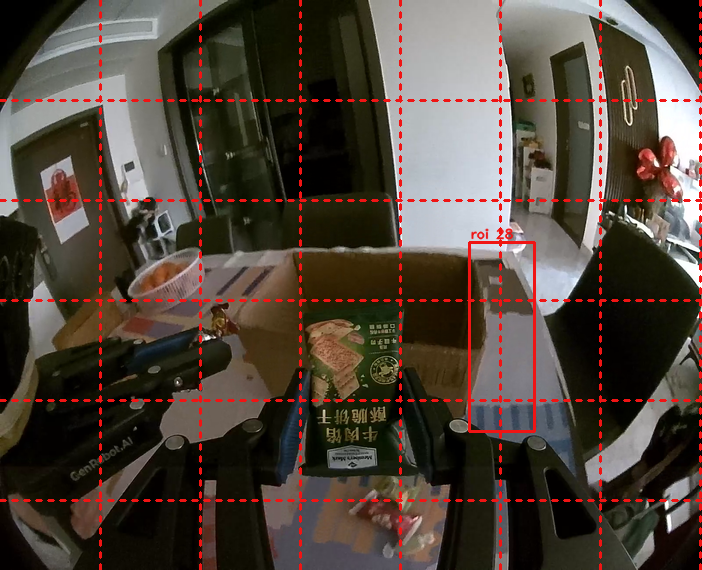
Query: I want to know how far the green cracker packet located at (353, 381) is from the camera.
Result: About 116 millimetres from the camera.
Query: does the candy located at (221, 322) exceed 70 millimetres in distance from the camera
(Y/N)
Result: Y
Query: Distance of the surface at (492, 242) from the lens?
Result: 1325 millimetres from the camera.
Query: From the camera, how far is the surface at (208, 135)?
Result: About 1466 millimetres from the camera.
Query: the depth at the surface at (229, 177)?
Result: I'd say 1648 millimetres.
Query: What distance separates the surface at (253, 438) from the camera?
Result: Estimated at 71 millimetres.
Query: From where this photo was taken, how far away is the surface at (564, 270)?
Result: It's about 1733 millimetres away.
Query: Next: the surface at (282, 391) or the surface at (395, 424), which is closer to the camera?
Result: Looks like the surface at (395, 424).
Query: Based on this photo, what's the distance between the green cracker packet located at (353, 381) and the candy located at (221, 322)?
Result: It comes to 86 millimetres.
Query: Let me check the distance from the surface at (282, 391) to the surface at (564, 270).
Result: Just about 2335 millimetres.
